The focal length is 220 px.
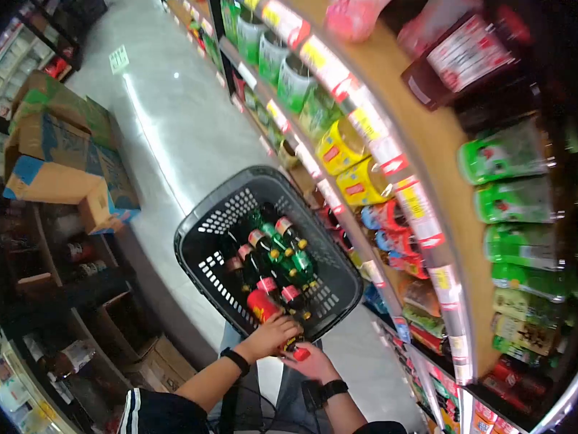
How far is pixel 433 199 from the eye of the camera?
24.6cm

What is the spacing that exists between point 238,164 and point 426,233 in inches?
35.47

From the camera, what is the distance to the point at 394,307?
590mm

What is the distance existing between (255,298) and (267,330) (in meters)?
0.132

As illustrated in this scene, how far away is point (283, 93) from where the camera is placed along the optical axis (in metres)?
0.469

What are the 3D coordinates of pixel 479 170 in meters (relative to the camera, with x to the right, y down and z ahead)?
(0.272, -0.069, 0.226)

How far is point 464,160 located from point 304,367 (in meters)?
0.514

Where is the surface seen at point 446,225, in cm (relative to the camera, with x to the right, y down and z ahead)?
(21.7, 1.1, 25.0)

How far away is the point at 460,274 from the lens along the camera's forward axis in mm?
253

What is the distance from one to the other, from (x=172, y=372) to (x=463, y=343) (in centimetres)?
104.1

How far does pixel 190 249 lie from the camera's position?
0.598 metres

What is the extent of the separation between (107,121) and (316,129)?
3.784ft

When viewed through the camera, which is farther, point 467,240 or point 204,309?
point 204,309

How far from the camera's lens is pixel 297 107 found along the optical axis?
491mm

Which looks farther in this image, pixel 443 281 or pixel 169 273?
pixel 169 273

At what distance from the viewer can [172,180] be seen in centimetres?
109.4

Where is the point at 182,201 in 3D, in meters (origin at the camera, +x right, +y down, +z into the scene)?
(-0.529, -0.080, 1.012)

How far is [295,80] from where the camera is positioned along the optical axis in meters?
0.387

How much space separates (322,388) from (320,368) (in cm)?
4.7

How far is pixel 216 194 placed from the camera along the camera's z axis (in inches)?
23.10
